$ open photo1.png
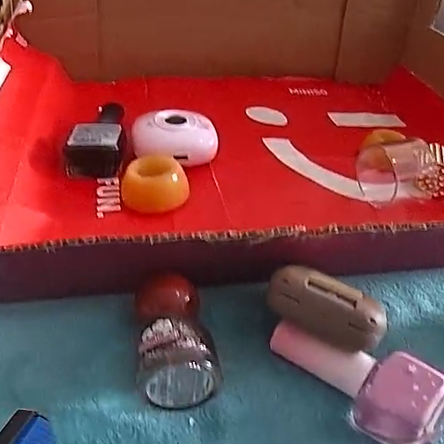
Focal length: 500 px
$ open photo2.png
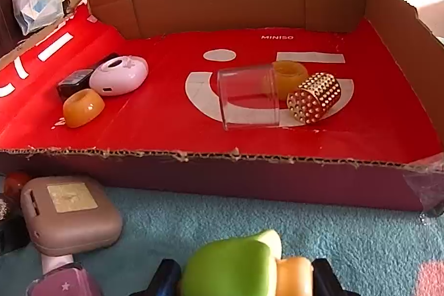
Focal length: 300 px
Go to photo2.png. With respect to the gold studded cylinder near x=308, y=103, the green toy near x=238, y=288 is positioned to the left in the frame.
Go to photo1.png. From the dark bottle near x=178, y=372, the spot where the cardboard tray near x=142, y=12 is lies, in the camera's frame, 6.4 cm to the left, 24.6 cm up and 19.2 cm forward.
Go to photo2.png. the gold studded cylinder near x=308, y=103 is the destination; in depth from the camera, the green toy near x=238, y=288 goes farther
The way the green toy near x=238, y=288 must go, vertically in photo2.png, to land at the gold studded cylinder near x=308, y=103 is up.
